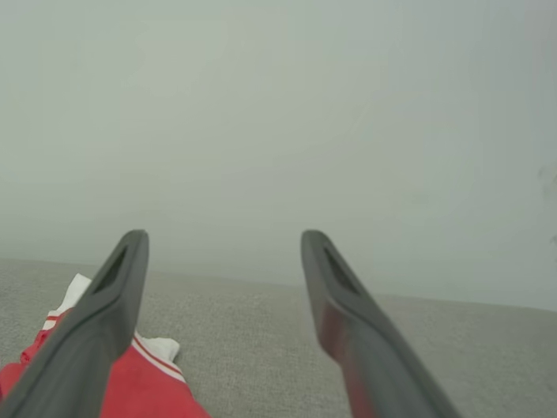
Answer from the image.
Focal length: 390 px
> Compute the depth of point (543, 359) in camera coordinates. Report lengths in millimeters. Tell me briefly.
It's about 369 mm away.
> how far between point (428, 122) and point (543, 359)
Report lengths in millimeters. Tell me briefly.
Best guess: 328 mm.
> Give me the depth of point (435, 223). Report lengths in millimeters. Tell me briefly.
Looks like 617 mm.
